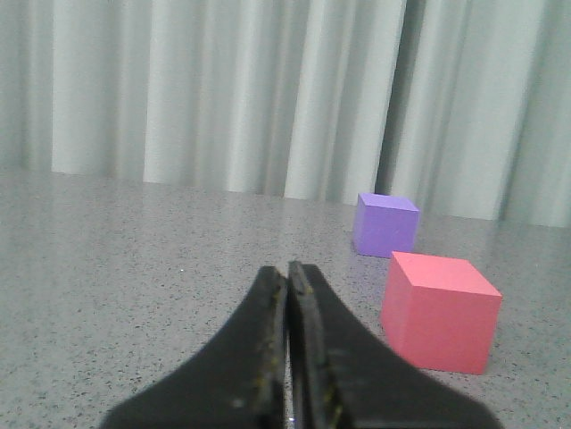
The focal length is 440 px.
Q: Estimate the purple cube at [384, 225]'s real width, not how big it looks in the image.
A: 6.9 centimeters
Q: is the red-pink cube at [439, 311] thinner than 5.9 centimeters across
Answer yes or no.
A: no
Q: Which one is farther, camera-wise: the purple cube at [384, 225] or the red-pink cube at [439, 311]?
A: the purple cube
